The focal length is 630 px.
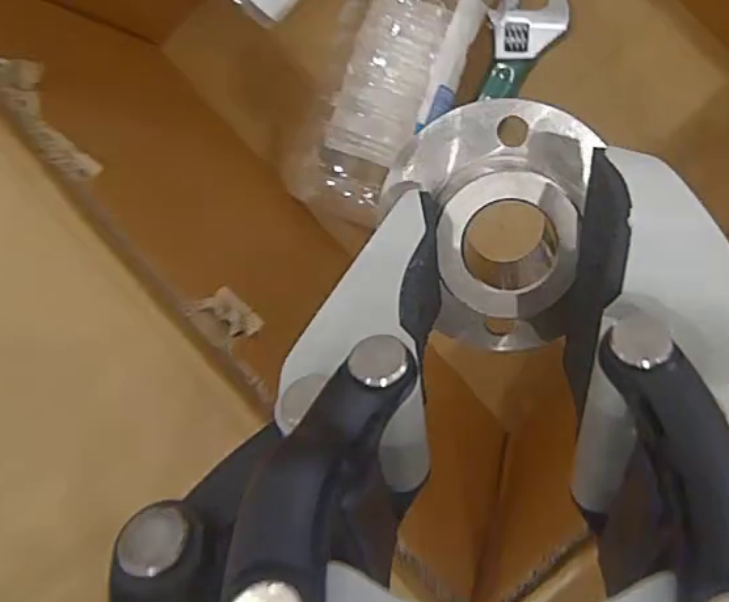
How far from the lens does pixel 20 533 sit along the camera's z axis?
0.628ft

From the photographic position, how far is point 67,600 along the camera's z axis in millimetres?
189

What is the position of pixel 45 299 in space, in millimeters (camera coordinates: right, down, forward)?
(-90, -1, 203)

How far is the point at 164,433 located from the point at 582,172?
13.9 cm

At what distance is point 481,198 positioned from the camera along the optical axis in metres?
0.124

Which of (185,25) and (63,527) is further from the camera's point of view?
(185,25)

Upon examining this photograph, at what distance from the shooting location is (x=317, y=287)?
0.287 meters

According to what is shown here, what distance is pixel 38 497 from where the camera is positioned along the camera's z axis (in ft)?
0.635

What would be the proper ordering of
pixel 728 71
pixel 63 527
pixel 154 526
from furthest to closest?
1. pixel 728 71
2. pixel 63 527
3. pixel 154 526

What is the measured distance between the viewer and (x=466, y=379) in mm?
338

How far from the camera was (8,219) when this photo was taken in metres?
0.205

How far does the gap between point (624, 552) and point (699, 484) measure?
0.016 meters

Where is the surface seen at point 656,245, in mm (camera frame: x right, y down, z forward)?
(45, -8, 93)

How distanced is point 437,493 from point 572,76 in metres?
0.209

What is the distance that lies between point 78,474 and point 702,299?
171 millimetres

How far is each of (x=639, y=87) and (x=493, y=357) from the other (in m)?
0.160

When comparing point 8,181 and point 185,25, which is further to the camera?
point 185,25

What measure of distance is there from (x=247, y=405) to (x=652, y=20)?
25.8 centimetres

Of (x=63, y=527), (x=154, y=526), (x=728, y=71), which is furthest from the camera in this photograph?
(x=728, y=71)

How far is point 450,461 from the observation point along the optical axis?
27.0 cm

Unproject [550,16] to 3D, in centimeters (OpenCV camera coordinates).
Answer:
(8.8, -14.2, 29.3)

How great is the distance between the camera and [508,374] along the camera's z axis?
33.0 cm
